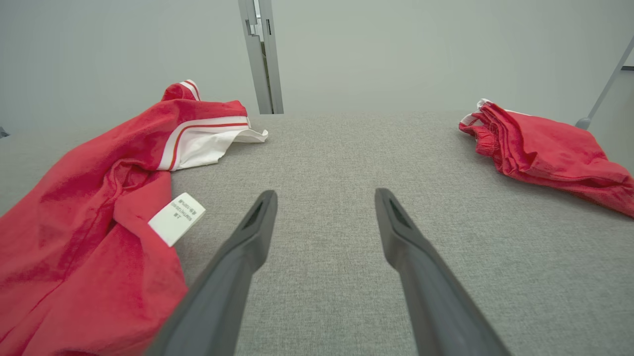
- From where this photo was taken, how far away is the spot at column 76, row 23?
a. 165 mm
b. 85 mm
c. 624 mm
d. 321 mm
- c
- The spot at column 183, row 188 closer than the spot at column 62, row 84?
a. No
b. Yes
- b
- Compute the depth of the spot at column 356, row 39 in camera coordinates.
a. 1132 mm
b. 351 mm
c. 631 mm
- c
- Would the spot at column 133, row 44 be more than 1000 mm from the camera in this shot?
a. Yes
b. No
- b
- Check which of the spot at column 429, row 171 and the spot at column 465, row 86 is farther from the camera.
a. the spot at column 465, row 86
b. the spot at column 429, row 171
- a
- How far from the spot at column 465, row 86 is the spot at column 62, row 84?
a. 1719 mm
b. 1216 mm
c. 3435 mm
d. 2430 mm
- b
